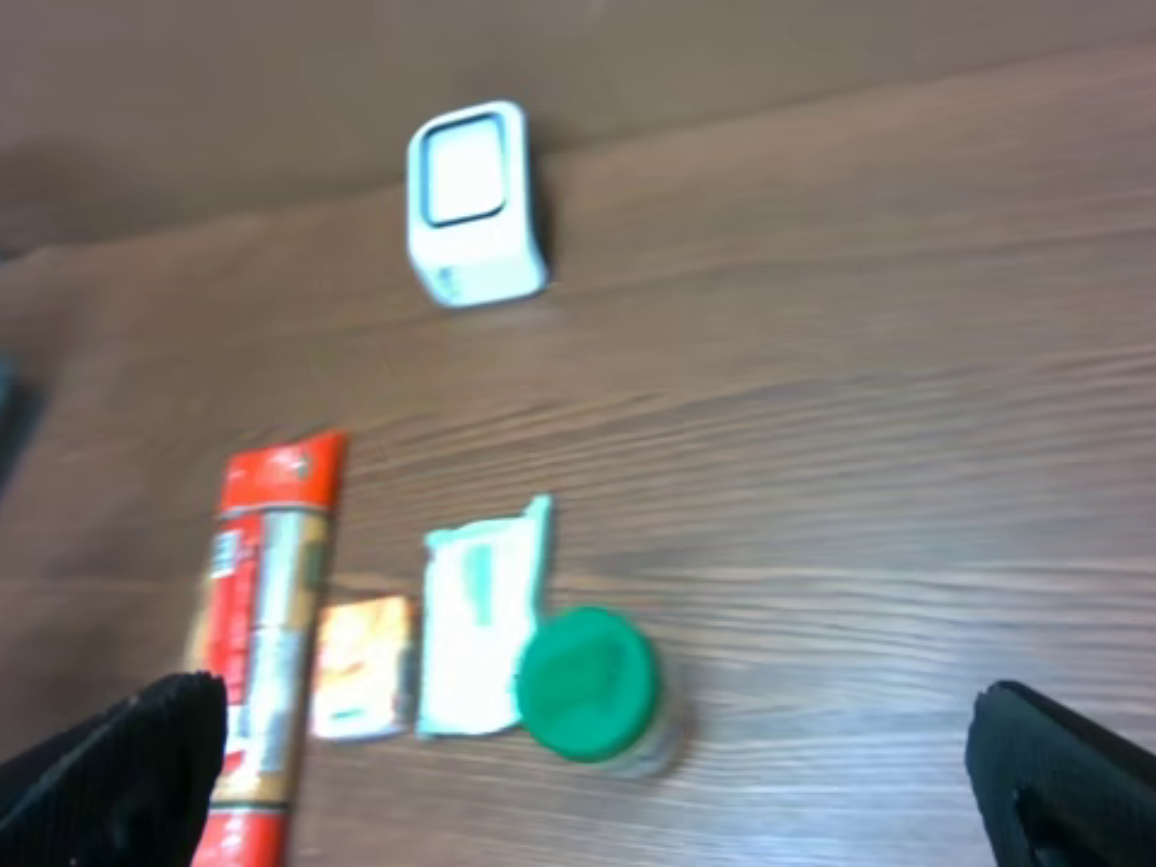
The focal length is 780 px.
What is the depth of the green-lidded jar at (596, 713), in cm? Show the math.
Actual size ≈ 5.9 cm
Endpoints: (574, 759), (637, 632)
Size in pixels = √((637 - 574)² + (759 - 632)²) = 142 px
Distance = focal length · actual size / size in pixels = 780 · 5.9 / 142 = 32.4 cm
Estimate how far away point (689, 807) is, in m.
0.380
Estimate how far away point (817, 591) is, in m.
0.412
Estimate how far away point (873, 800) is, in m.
0.357
